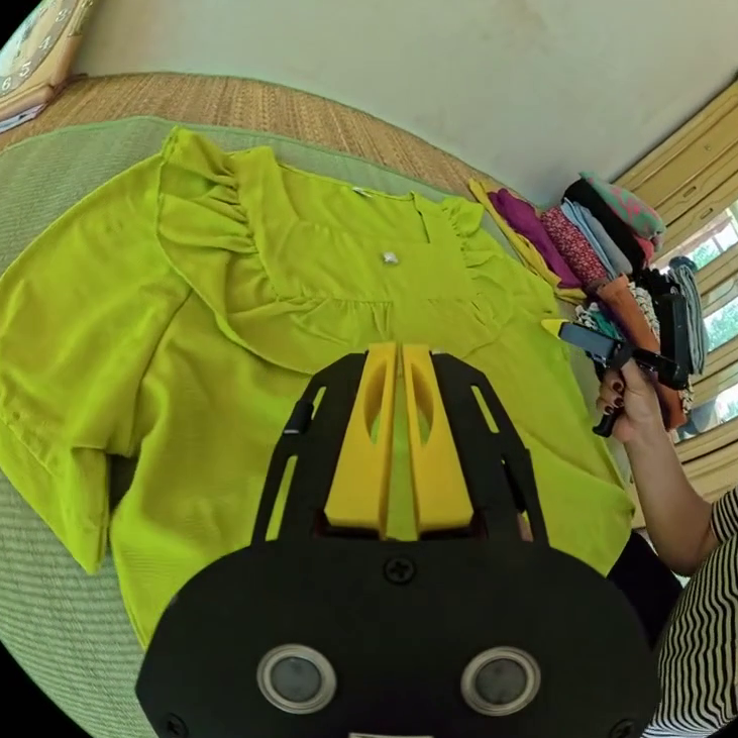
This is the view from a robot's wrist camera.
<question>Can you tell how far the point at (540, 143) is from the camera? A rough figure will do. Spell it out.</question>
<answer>Sixty-eight centimetres.</answer>
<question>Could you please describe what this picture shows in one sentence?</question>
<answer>A bright lime-green ruffled top is spread out on a pale green mat, with a black and yellow gripper in front of it, a pile of folded clothes nearby, and a person in stripes holding a similar gripper on the right.</answer>
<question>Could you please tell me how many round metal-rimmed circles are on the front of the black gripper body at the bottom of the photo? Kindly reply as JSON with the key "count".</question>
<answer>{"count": 2}</answer>
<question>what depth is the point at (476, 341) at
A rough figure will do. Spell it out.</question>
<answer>Thirty-three centimetres.</answer>
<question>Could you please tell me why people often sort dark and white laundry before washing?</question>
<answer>People separate them so that dye from the dark clothes doesn't stain the white ones.</answer>
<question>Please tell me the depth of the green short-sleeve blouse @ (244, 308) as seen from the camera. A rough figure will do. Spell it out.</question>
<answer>Twenty centimetres.</answer>
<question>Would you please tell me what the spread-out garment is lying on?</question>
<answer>The garment is lying on a pale green mat.</answer>
